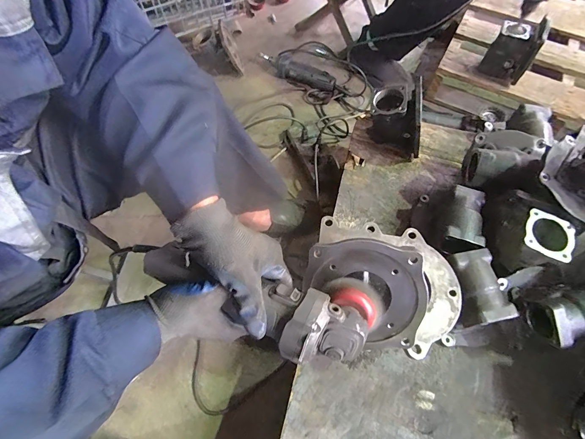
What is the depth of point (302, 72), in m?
1.04
